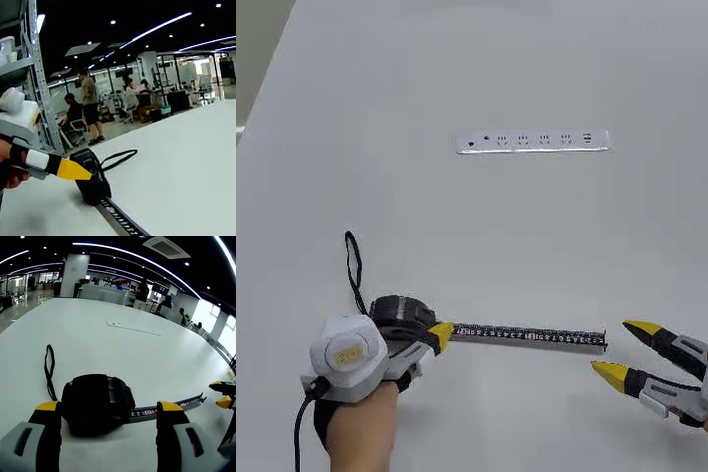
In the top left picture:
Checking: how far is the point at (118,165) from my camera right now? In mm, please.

490 mm.

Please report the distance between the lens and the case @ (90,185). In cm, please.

About 33.0 cm.

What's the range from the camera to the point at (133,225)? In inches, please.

Approximately 9.2 in.

